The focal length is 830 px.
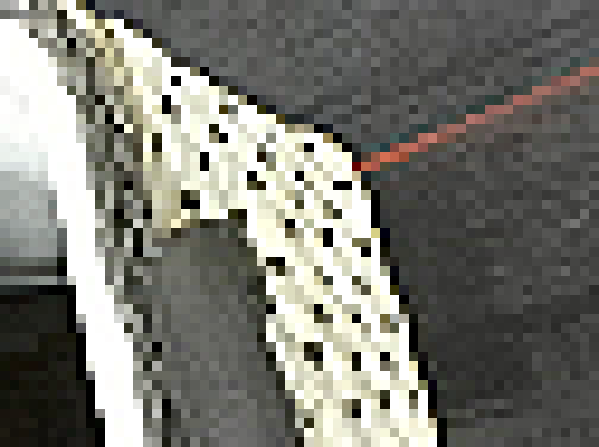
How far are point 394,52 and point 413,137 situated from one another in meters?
0.077

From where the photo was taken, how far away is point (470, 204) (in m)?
0.712

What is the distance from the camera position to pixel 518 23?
27.85 inches

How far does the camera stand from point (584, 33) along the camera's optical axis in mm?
685

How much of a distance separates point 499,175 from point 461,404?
187mm

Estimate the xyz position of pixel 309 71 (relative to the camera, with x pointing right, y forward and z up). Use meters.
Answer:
(0.005, 0.783, 0.138)

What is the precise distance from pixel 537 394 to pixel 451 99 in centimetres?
24.7

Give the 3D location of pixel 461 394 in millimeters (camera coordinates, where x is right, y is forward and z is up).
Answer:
(130, 704, -142)

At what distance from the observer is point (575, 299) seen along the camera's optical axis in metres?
0.673

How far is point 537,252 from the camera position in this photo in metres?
0.687

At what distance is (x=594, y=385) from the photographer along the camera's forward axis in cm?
66.4

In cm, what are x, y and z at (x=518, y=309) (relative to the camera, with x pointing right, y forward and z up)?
(16.9, 69.1, -6.9)

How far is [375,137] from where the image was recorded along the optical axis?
750mm

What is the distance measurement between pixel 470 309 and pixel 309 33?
0.943ft

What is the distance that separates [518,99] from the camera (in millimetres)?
703

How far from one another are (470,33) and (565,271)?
0.207 metres

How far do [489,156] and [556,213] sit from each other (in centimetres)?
6.9

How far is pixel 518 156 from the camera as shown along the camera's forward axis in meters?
0.699
